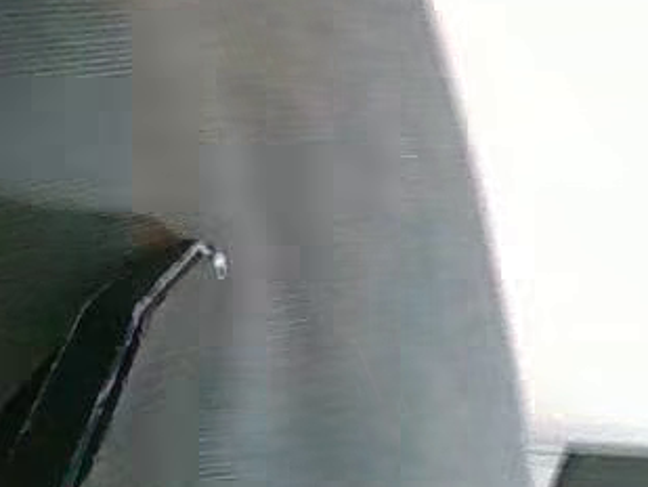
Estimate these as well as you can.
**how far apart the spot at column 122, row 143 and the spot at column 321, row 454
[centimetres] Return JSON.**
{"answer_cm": 6.0}

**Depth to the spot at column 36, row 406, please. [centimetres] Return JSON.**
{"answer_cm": 8.0}

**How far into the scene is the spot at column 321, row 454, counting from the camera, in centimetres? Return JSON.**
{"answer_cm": 13.7}

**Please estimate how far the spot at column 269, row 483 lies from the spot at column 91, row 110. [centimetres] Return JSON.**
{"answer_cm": 6.0}

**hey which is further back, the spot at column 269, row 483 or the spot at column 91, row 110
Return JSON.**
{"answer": "spot at column 269, row 483"}

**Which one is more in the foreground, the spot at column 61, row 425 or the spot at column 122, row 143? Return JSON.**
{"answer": "spot at column 61, row 425"}

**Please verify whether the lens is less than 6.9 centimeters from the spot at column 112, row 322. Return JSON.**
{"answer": false}

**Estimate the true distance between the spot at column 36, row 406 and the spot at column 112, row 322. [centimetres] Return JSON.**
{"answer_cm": 1.1}

